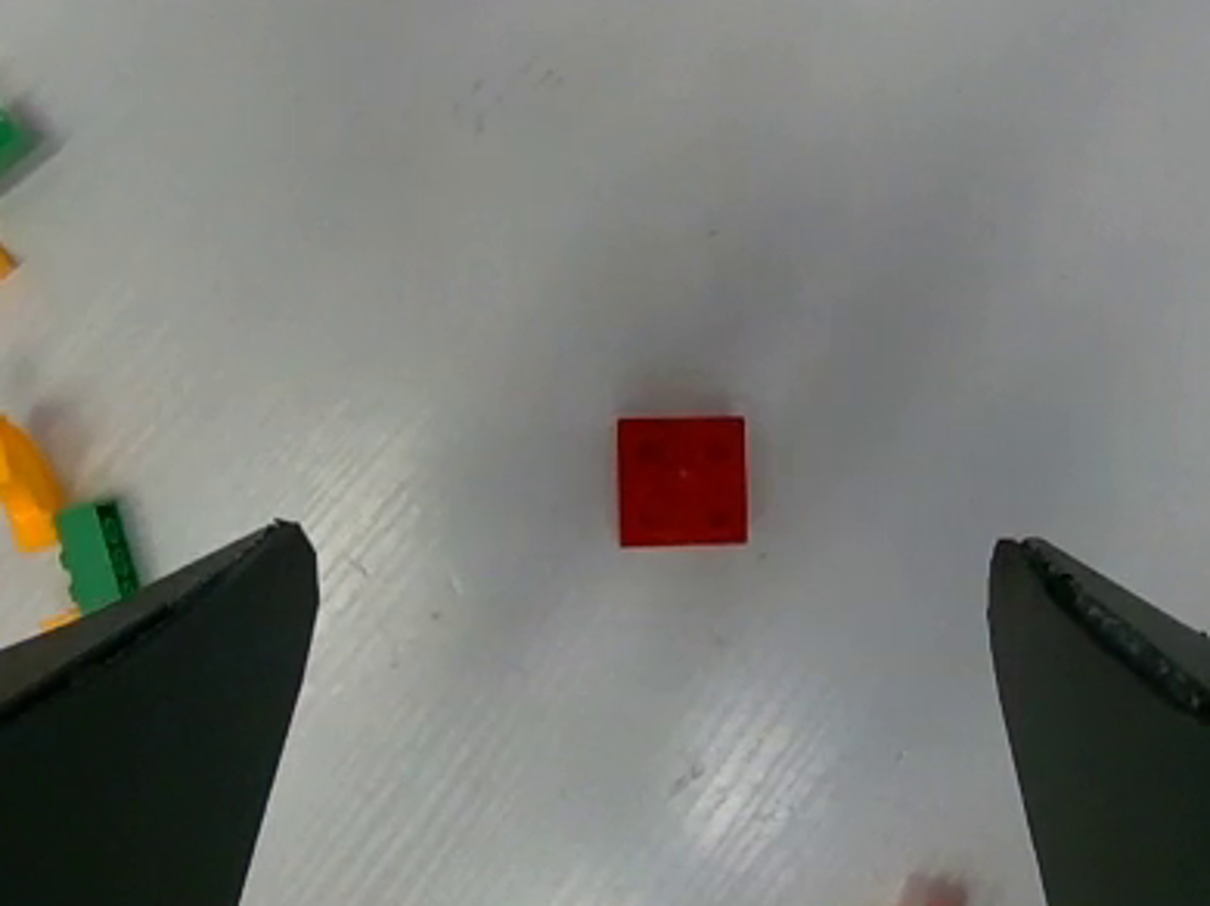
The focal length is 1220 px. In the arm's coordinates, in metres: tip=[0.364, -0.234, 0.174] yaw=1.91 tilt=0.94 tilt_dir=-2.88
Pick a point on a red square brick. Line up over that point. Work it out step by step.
Red square brick: pixel (684, 466)
Spot straight below the gripper: (613, 516)
Gap right in the image ≈ 0.017 m
Gap up in the image ≈ 0.012 m
Image right, in the arm's axes = (cos(yaw), sin(yaw)) = (cos(1.91), sin(1.91)) = (-0.333, 0.943)
Image up, in the arm's axes = (-sin(yaw), cos(yaw)) = (-0.943, -0.333)
Move = gap right × image right + gap up × image up = 0.017 × (-0.333, 0.943) + 0.012 × (-0.943, -0.333) = (-0.017, 0.012) m
Target = tip + move = (0.364, -0.234) + (-0.017, 0.012) = (0.347, -0.222) m
Distance to move = √((-0.017)² + 0.012²) = 0.021 m
Lined up already (within 0.02 m)? 0.021 ≥ 0.02, so no
